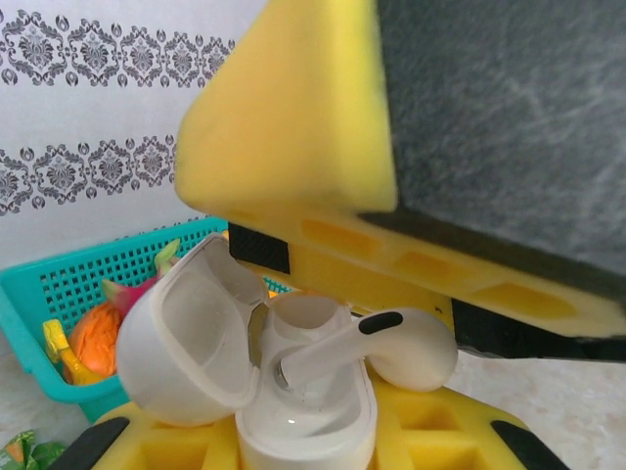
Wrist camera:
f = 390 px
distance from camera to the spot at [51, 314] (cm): 45.9
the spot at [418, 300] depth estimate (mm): 96
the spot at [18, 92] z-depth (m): 0.400
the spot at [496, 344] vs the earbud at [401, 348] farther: spot at [496, 344]
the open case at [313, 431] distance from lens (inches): 2.2
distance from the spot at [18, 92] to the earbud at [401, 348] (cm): 49.3
